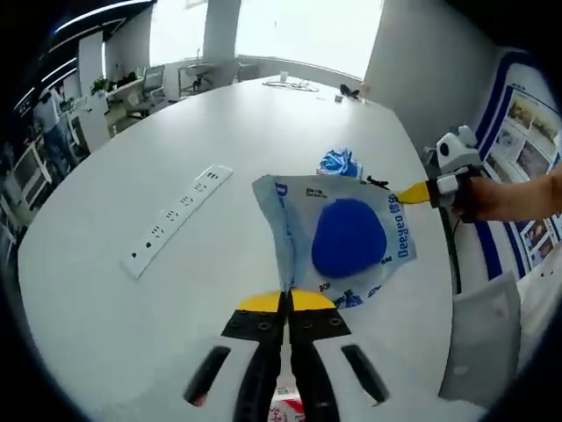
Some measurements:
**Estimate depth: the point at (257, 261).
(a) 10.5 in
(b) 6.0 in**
a

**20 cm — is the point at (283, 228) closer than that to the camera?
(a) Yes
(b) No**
a

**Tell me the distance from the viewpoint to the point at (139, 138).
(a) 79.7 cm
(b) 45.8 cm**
b

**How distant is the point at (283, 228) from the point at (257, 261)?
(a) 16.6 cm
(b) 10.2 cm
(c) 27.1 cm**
a

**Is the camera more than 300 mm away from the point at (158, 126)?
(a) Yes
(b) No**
a

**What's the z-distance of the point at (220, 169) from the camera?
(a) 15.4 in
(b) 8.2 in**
a

